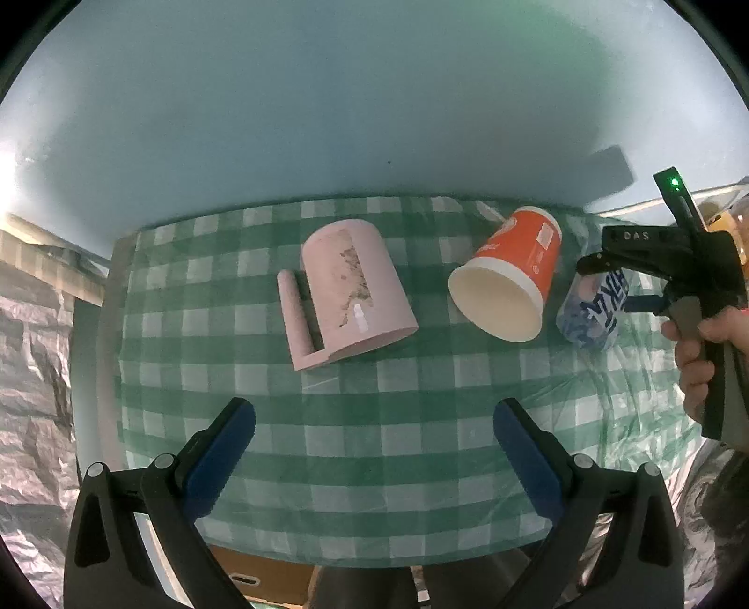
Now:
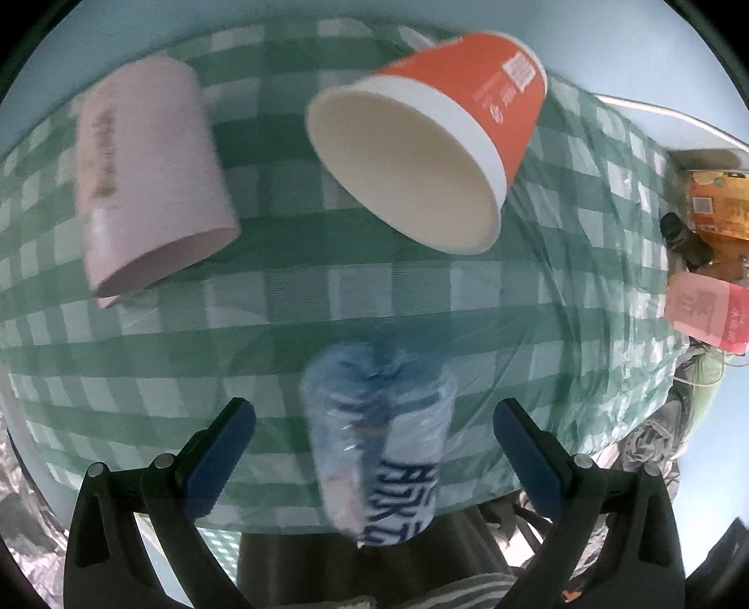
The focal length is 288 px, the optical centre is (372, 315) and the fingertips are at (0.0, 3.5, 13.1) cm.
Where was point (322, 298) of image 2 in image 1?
[450, 375]
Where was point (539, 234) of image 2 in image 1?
[569, 326]
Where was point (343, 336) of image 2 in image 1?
[464, 397]
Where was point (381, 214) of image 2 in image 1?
[481, 326]
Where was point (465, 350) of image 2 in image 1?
[532, 405]
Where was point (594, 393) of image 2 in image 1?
[630, 434]
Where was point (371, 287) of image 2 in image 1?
[477, 368]
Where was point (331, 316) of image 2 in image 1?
[455, 385]
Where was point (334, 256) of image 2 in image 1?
[456, 350]
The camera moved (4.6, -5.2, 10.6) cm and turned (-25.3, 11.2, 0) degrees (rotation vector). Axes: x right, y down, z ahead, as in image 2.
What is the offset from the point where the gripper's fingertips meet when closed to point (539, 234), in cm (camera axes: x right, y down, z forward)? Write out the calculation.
Same point in image 1: (569, 326)
Lens distortion: too large to triangulate
Depth ≈ 16.4 cm
Right of the camera ≈ 11.2 cm
Down from the camera ≈ -5.4 cm
From the fingertips = (right, down, depth) − fingertips = (11.2, -5.4, 16.4) − (0.0, 3.5, 13.1) = (11.2, -8.9, 3.3) cm
Would closing now pinch that exact spot? no
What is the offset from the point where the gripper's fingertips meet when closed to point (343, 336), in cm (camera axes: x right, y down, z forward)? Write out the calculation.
Same point in image 1: (464, 397)
Lens distortion: too large to triangulate
Depth ≈ 15.8 cm
Right of the camera = (x − centre x) × depth ÷ focal length = (343 − 372) × 15.8 ÷ 288 = -1.6 cm
Down from the camera = (y − centre y) × depth ÷ focal length = (336 − 315) × 15.8 ÷ 288 = 1.2 cm
From the fingertips = (right, down, depth) − fingertips = (-1.6, 1.2, 15.8) − (0.0, 3.5, 13.1) = (-1.6, -2.3, 2.7) cm
Would closing now pinch that exact spot? no
